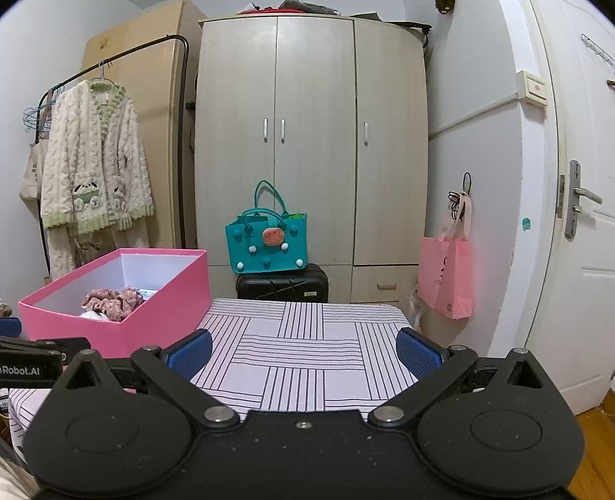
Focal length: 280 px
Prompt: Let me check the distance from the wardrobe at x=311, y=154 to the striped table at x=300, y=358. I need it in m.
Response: 0.98 m.

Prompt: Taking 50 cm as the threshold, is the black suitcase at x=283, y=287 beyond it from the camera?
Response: Yes.

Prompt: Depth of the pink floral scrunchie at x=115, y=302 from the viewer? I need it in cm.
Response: 35 cm.

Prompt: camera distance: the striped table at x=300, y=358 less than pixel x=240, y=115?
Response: Yes.

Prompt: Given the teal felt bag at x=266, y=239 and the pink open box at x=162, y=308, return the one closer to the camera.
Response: The pink open box.

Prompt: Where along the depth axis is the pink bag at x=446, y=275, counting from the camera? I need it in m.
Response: 0.91 m.

